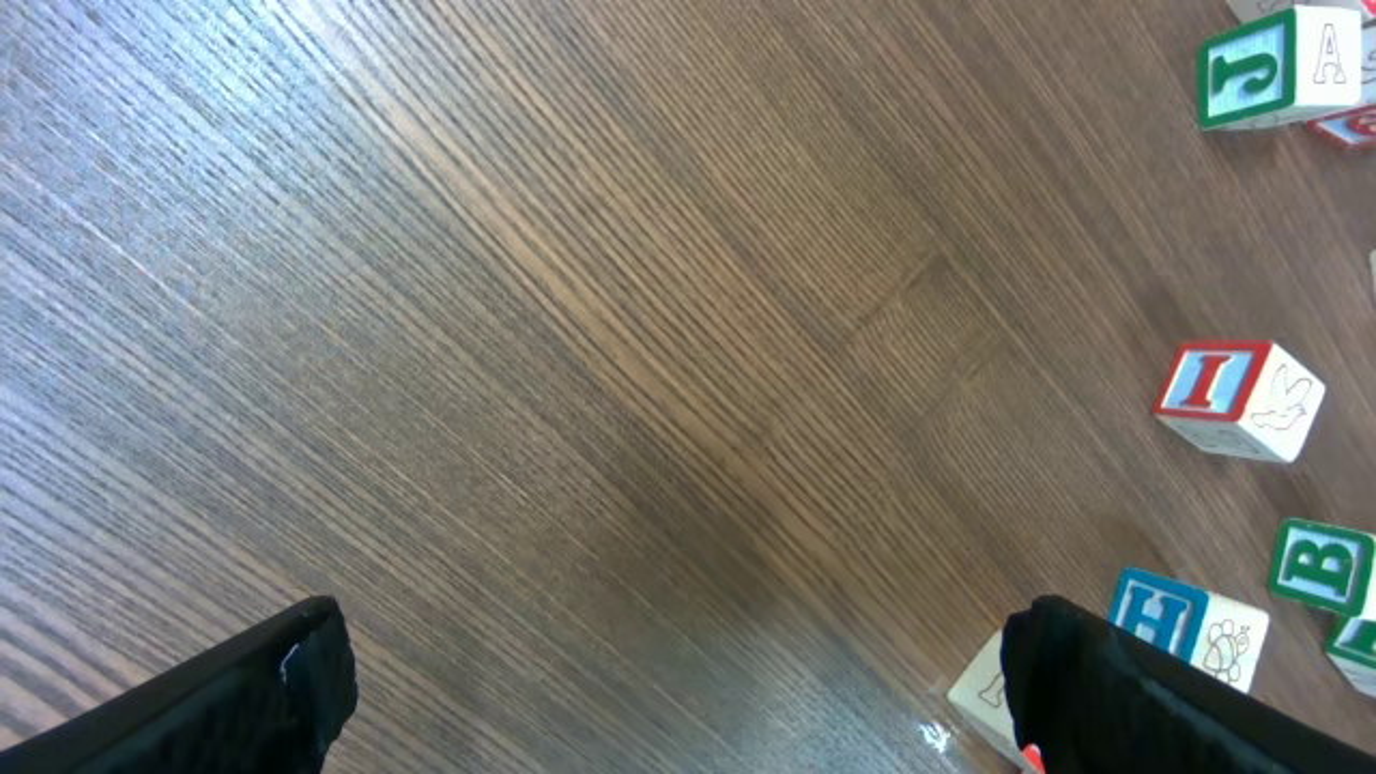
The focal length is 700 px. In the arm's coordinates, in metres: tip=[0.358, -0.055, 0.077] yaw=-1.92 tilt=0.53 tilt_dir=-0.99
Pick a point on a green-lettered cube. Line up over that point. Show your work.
Green-lettered cube: at (1321, 562)
Spot straight below the gripper: (571, 506)
Error right in the picture: about 0.270 m
Error up in the picture: about -0.034 m
Picture right, in the arm's axes = (cos(yaw), sin(yaw)) = (cos(-1.92), sin(-1.92)) = (-0.342, -0.940)
Picture up, in the arm's axes = (-sin(yaw), cos(yaw)) = (0.940, -0.342)
Move = error right * picture right + error up * picture up = 0.270 * (-0.342, -0.940) + (-0.034) * (0.940, -0.342) = (-0.124, -0.242) m
Goal = tip + move = (0.358, -0.055) + (-0.124, -0.242) = (0.234, -0.297) m
Distance to move = sqrt((-0.124)^2 + (-0.242)^2) = 0.272 m
Already lined up (within 0.02 m)? 0.272 >= 0.02, so no
